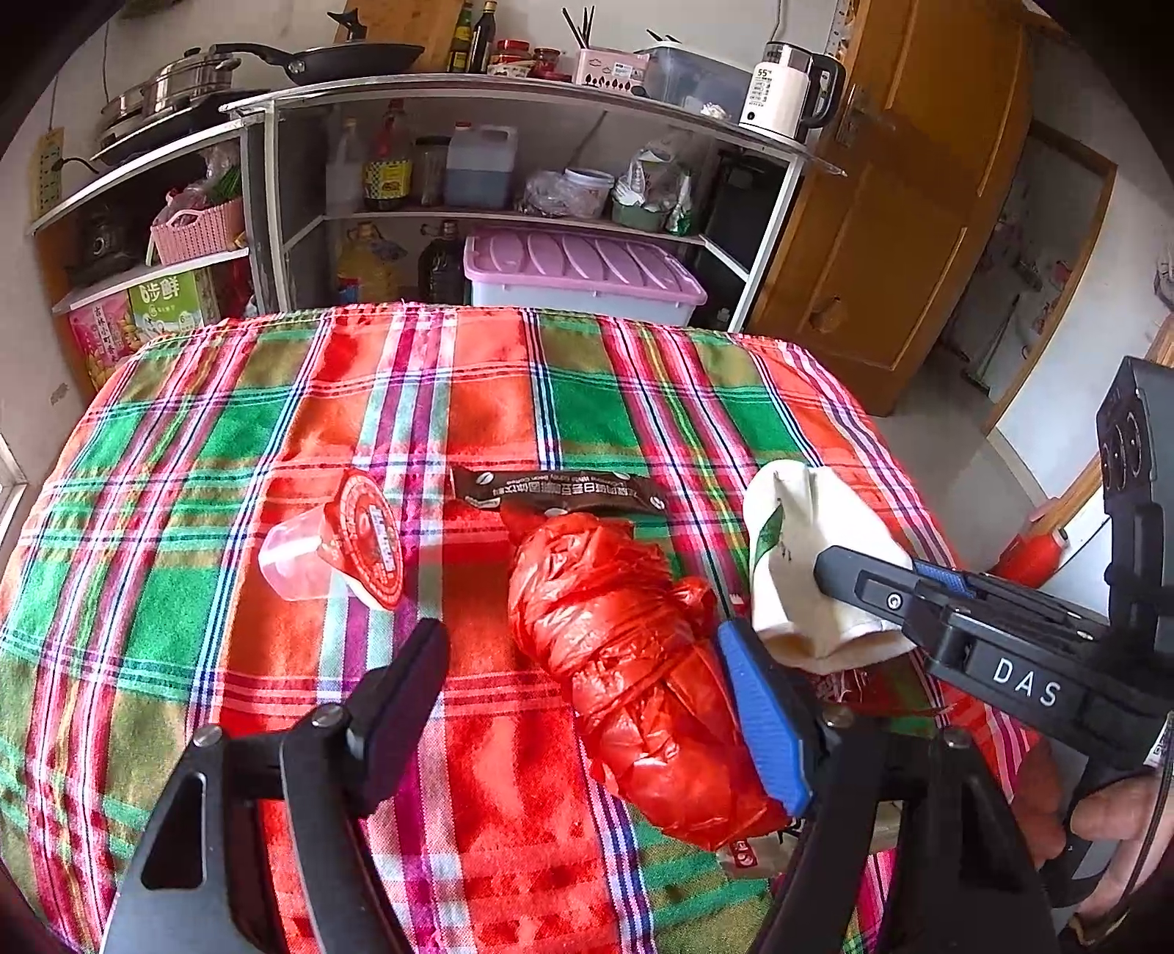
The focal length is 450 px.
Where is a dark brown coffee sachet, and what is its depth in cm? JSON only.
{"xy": [558, 496], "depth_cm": 18.2}
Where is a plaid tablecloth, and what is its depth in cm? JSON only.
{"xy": [221, 441], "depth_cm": 17.3}
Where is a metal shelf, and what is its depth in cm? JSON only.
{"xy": [513, 215], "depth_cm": 89.0}
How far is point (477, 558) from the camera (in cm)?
16.2
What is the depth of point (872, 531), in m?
0.157
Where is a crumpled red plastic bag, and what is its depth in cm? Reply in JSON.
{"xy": [632, 661], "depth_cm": 9.7}
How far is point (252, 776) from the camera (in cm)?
5.4
